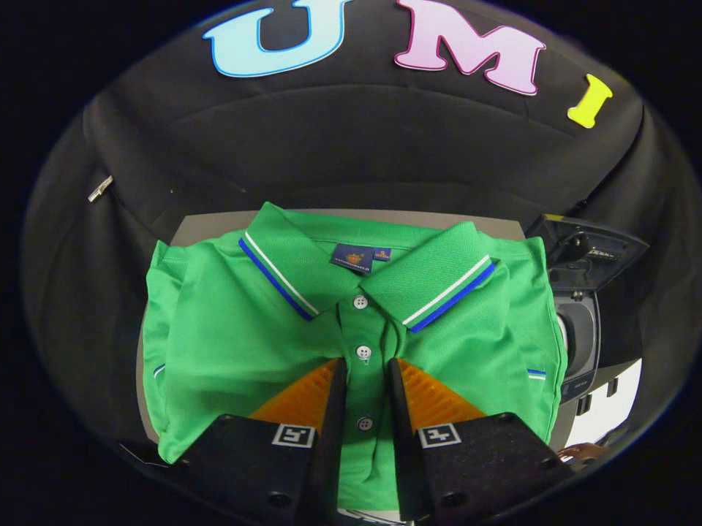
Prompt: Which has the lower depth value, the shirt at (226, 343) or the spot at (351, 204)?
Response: the shirt at (226, 343)

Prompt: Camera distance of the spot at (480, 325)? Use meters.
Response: 0.134 m

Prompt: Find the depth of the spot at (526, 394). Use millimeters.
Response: 101 mm

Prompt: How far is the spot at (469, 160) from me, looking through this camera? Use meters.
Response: 0.552 m

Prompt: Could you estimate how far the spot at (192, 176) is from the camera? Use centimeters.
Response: 57.5 cm

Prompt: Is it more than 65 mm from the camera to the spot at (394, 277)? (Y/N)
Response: Y

